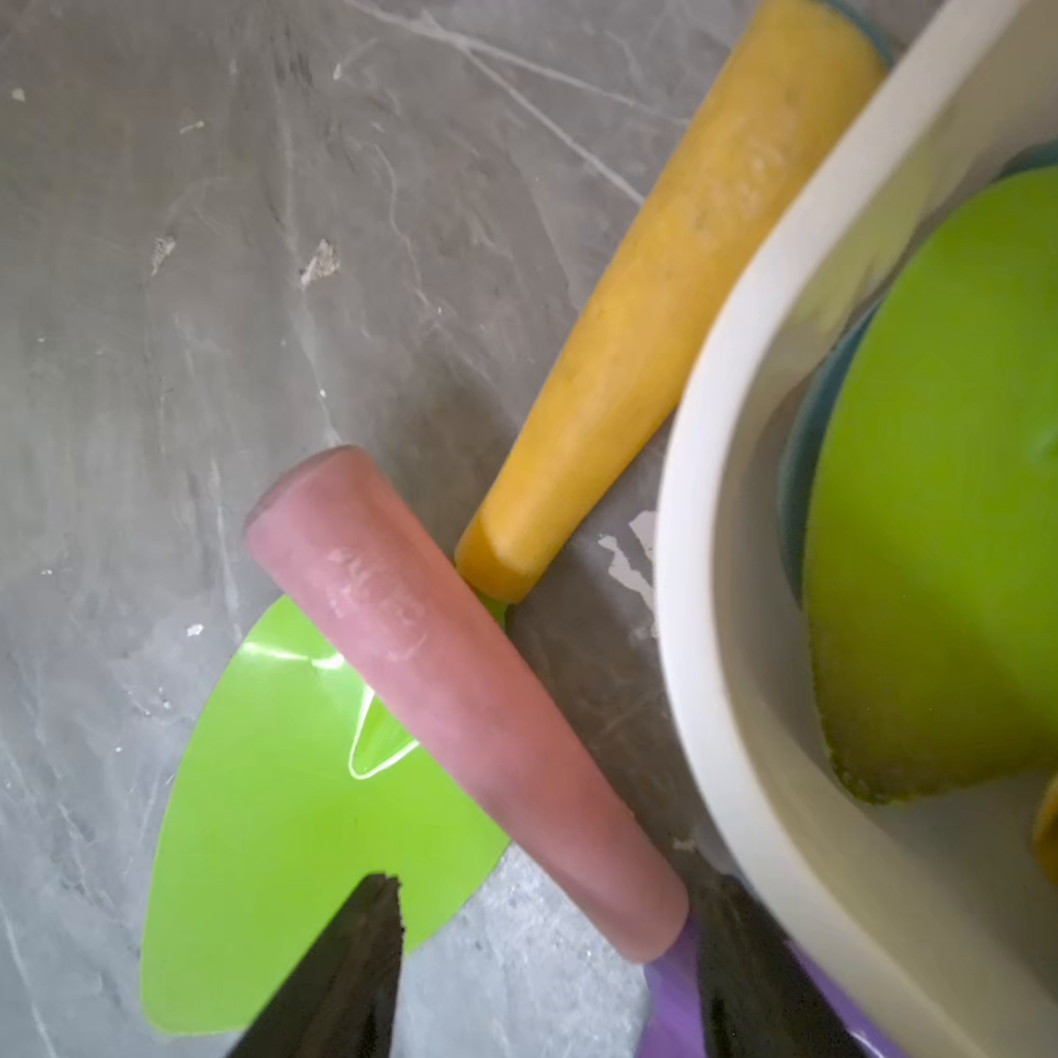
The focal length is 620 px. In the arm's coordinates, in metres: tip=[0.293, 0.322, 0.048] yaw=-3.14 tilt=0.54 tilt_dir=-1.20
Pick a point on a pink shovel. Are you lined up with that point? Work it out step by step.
Pink shovel: pixel (457, 688)
Going straight down, the gripper lands at: (553, 857)
Error right in the image ≈ -0.016 m
Error up in the image ≈ 0.029 m
Image right, in the arm's axes = (cos(yaw), sin(yaw)) = (cos(-3.14), sin(-3.14)) = (-1.000, -0.002)
Image up, in the arm's axes = (-sin(yaw), cos(yaw)) = (0.002, -1.000)
Move = error right × image right + error up × image up = -0.016 × (-1.000, -0.002) + 0.029 × (0.002, -1.000) = (0.016, -0.029) m
New position = tip + move = (0.293, 0.322) + (0.016, -0.029) = (0.309, 0.293) m
Distance to move = √(0.016² + (-0.029)²) = 0.033 m
Lined up (within 0.02 m)? 0.033 ≥ 0.02, so no
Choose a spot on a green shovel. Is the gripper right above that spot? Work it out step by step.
Green shovel: pixel (285, 840)
Going straight down, the gripper lands at: (553, 857)
Error right in the image ≈ -0.068 m
Error up in the image ≈ -0.011 m (measured in the arm's xy plane; from this camera angle, the point appears above the landing spot)
Image right, in the arm's axes = (cos(yaw), sin(yaw)) = (cos(-3.14), sin(-3.14)) = (-1.000, -0.002)
Image up, in the arm's axes = (-sin(yaw), cos(yaw)) = (0.002, -1.000)
Move = error right × image right + error up × image up = -0.068 × (-1.000, -0.002) + (-0.011) × (0.002, -1.000) = (0.068, 0.011) m
New position = tip + move = (0.293, 0.322) + (0.068, 0.011) = (0.361, 0.333) m
Distance to move = √(0.068² + 0.011²) = 0.069 m
Lined up (within 0.02 m)? 0.069 ≥ 0.02, so no
